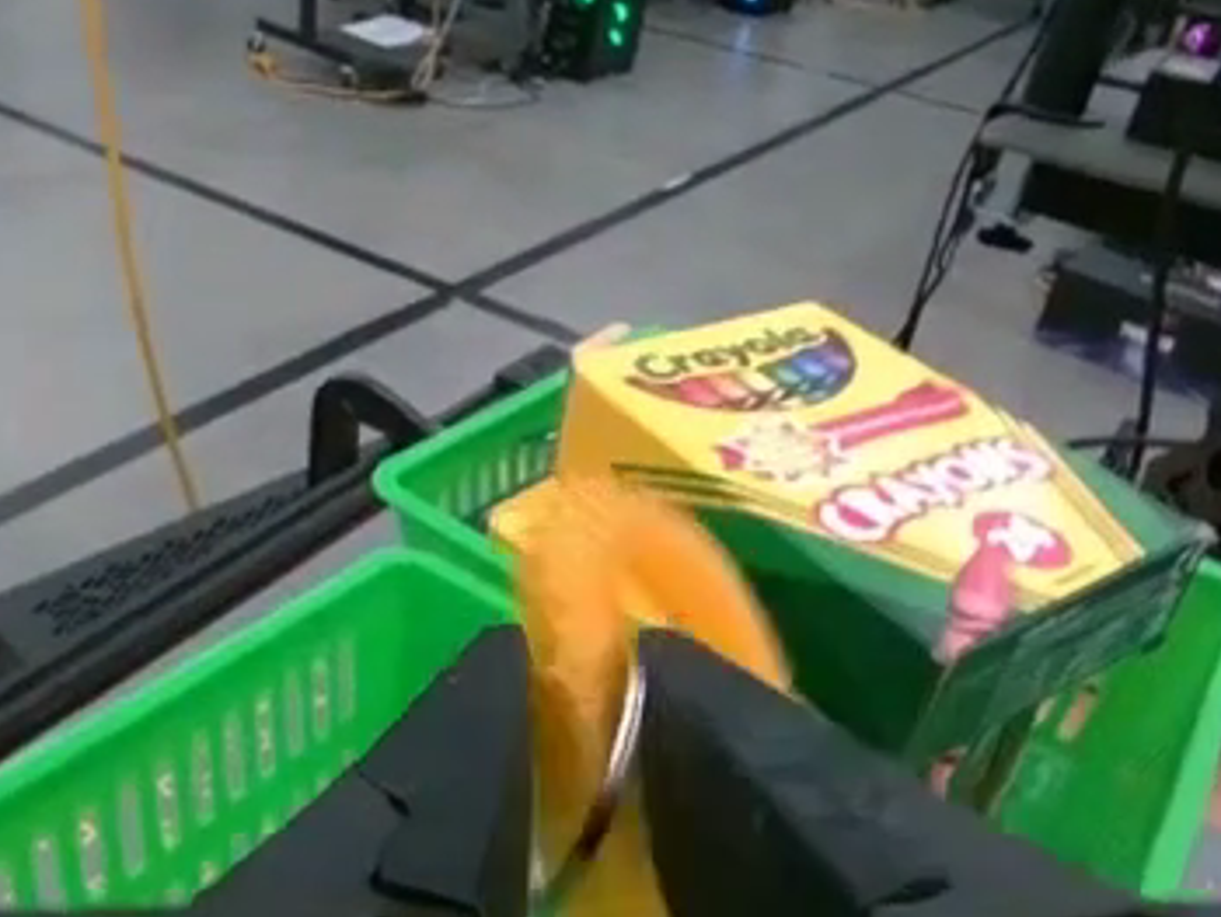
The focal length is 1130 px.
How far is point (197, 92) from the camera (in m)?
4.092
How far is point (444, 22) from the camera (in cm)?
473.8
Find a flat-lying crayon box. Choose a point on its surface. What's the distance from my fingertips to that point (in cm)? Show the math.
Where the fingertips would meet: at (584, 666), depth ≈ 11.0 cm
Flat-lying crayon box: at (964, 566), depth ≈ 18.1 cm
Ahead = object depth − fingertip depth = 18.1 − 11.0 = 7.1 cm
Right of the fingertips ≈ 6.8 cm
Down from the fingertips ≈ -0.3 cm
Straight-line distance = √(ahead² + right² + down²) = √(7.1² + 6.8² + (-0.3)²) = 9.8 cm
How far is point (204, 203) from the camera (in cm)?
323.8
